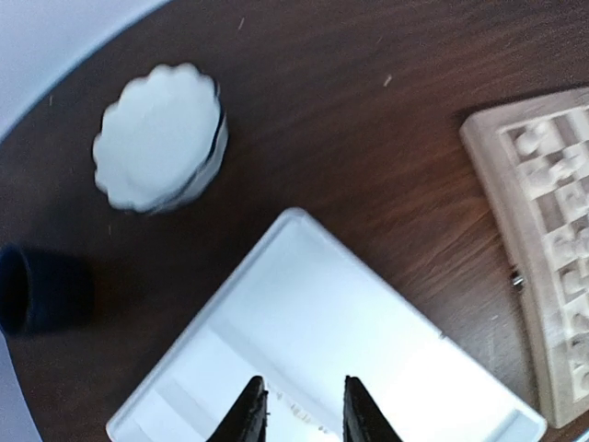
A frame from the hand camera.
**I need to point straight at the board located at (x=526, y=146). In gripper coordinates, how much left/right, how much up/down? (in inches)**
7.6 inches to the right and 2.5 inches up.

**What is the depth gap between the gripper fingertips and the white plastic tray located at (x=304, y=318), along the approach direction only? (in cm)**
Approximately 12.6 centimeters.

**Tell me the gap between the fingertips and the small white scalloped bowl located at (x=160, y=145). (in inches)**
Approximately 10.6 inches.

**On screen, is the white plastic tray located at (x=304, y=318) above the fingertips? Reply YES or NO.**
YES.

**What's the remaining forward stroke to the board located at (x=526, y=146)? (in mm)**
Approximately 165 millimeters.

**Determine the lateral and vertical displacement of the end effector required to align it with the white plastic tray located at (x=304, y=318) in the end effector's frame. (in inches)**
0.1 inches to the left and 2.9 inches down.

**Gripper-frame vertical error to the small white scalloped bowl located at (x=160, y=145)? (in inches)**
1.9 inches up.

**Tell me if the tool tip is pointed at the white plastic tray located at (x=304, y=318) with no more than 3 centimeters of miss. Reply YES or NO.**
NO.

